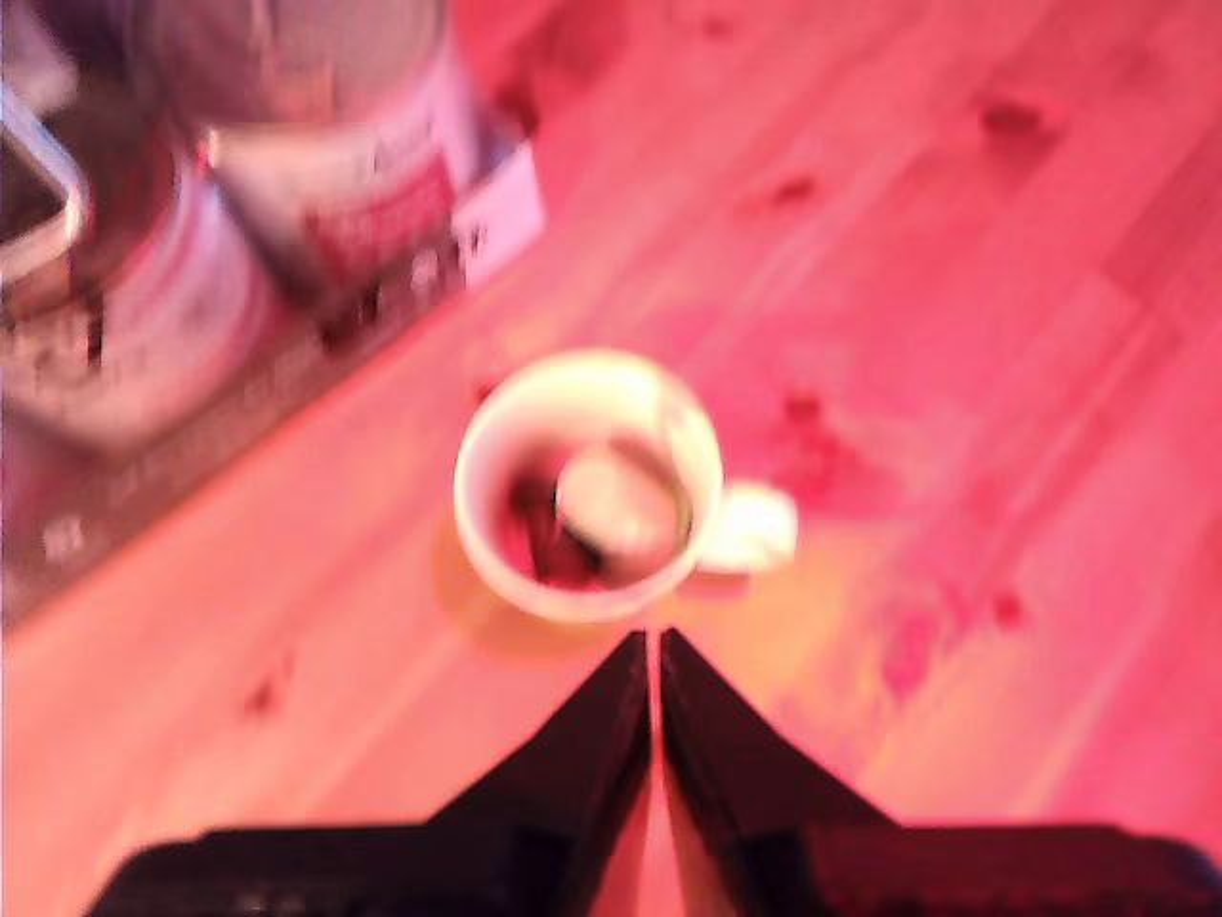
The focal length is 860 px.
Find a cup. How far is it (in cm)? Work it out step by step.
Pixel: (575, 400)
Opposite edges: (456, 530), (717, 442)
Span in pixels = √((717 − 456)² + (530 − 442)²) = 275 px
True span ≈ 8.4 cm
Depth = focal length × true span / span in pixels = 860 × 8.4 / 275 = 26.3 cm
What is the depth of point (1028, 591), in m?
0.332
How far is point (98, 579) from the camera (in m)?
0.335
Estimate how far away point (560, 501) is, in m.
0.297
